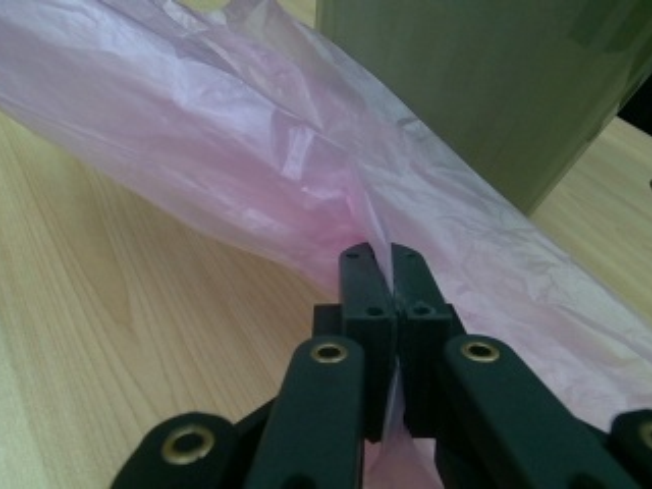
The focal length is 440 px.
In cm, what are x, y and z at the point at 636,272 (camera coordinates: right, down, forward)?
(19.0, 1.7, 26.4)

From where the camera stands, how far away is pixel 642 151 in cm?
38.7

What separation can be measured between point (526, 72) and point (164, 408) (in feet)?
0.622

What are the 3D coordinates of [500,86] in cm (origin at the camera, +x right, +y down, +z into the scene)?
(7.3, -6.6, 18.3)

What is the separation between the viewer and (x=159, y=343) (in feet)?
0.571

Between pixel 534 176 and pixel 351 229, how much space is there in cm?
14.4

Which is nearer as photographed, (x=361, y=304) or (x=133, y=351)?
(x=361, y=304)

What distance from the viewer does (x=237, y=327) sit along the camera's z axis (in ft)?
0.604

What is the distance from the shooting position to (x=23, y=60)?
0.120 meters

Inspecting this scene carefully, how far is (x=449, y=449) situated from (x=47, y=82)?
13.4 centimetres

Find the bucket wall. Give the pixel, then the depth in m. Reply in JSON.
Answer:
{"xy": [500, 82], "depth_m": 0.182}

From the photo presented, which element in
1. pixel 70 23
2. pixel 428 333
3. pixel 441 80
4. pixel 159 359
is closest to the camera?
pixel 428 333

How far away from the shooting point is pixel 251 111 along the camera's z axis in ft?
0.422

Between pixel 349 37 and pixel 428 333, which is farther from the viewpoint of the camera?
pixel 349 37

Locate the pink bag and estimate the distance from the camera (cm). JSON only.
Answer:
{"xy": [296, 161], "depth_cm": 12.8}

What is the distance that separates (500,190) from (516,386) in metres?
0.189

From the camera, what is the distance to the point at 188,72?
127 millimetres

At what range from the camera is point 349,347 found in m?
0.069

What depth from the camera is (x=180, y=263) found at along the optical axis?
0.663 ft
